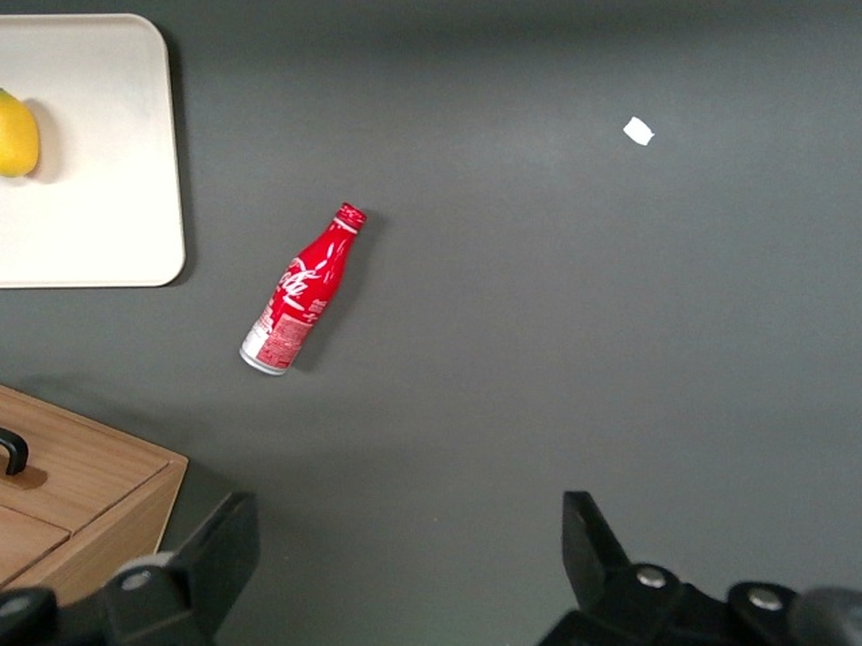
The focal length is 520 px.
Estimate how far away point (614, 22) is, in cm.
51.3
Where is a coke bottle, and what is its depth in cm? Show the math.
Position in the image: (310, 283)
Edges: (259, 368), (354, 207)
Size in the image = sqrt((354 - 259)^2 + (368 - 207)^2) = 187 px
Real size ≈ 18.5 cm
Distance from the camera = focal length * real size / size in the image = 520 * 18.5 / 187 = 51.4 cm
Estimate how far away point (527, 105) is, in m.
0.53
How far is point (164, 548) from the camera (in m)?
0.60
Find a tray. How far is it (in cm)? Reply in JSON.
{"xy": [94, 218], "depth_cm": 54.5}
